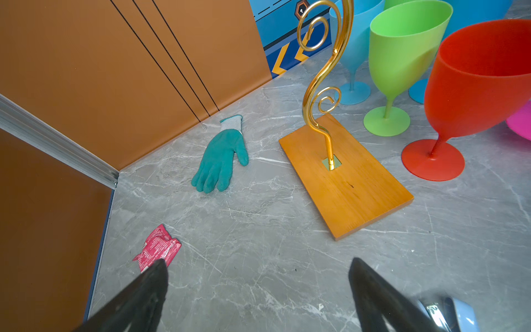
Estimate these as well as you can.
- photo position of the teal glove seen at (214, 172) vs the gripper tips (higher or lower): higher
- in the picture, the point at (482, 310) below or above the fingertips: below
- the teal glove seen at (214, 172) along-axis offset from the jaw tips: 30 centimeters
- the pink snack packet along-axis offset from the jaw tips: 20 centimeters
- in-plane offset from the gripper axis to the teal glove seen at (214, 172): 9 centimeters to the left; 12 centimeters down
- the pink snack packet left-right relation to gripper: left
